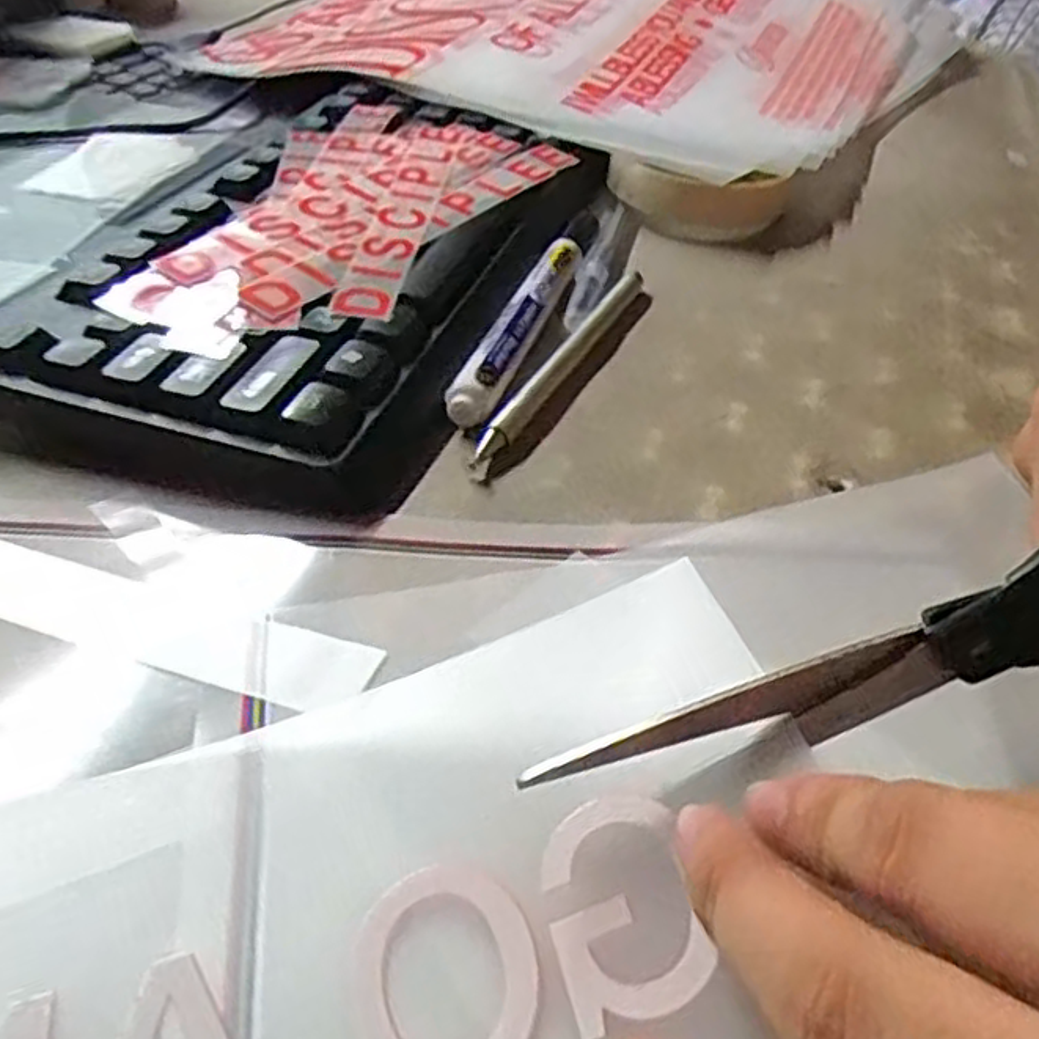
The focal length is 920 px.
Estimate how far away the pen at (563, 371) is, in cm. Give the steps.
Edges: (643, 287), (471, 475)
True size across the line of sight ≈ 8.9 cm
Size in the image = √((643 − 471)² + (475 − 287)²) = 255 px
Distance = focal length × true size ÷ size in the image = 920 × 8.9 ÷ 255 = 32.1 cm
